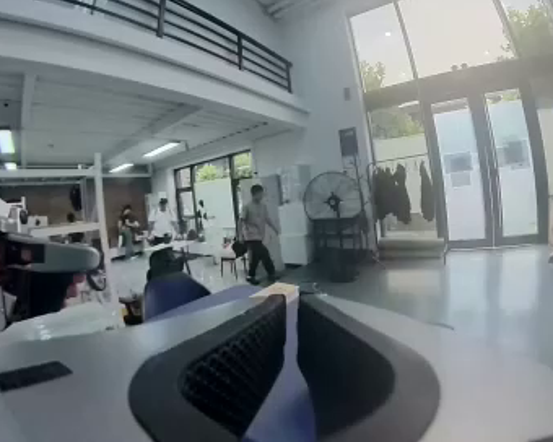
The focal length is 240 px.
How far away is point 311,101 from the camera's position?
394.8cm

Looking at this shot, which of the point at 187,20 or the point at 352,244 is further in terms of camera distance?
the point at 352,244

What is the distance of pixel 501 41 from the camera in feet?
7.376

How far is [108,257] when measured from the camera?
179.9 centimetres

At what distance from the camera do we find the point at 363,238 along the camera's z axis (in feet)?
12.184

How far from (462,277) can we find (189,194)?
19.092ft

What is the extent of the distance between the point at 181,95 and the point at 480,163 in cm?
421.3

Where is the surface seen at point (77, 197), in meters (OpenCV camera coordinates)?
(-1.950, -0.150, 2.056)

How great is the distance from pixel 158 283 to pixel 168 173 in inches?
204.94

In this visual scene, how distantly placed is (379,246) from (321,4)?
4.615 metres

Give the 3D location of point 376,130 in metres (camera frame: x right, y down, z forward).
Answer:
(1.703, -1.493, 3.738)

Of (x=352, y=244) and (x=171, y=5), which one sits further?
(x=352, y=244)

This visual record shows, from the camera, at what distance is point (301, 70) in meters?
3.921

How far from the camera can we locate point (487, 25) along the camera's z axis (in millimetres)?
2297

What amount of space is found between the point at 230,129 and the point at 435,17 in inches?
170.05

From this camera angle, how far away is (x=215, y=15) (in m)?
2.714

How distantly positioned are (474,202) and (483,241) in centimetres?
64.3

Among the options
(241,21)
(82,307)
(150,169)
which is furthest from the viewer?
(150,169)

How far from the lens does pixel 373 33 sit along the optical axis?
3.351 m

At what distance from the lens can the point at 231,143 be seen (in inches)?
198.02

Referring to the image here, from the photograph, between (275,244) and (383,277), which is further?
(275,244)

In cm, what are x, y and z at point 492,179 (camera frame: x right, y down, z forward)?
(325.2, -48.8, 289.8)

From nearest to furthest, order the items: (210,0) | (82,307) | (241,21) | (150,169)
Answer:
(82,307)
(210,0)
(241,21)
(150,169)
